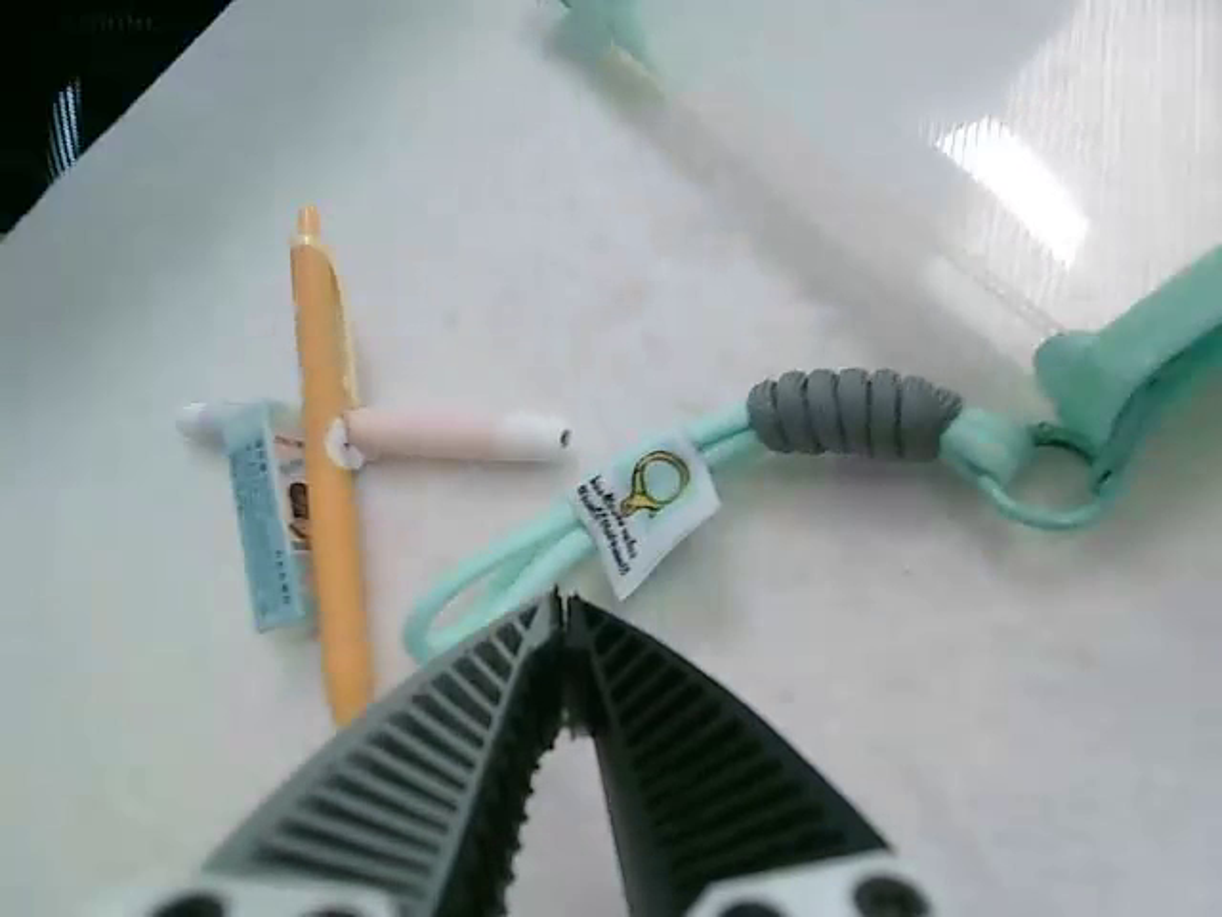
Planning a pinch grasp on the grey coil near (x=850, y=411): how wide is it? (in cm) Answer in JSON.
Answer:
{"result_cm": 1.5}
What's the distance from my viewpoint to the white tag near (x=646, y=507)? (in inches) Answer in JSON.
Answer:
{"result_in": 6.0}
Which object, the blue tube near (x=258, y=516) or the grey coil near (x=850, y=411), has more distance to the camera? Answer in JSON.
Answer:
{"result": "blue tube"}
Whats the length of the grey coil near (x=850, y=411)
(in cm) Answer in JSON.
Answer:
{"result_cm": 3.4}
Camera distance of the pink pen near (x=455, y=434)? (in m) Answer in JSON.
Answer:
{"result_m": 0.194}
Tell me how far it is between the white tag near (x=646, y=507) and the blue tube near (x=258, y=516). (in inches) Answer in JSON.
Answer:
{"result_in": 3.9}
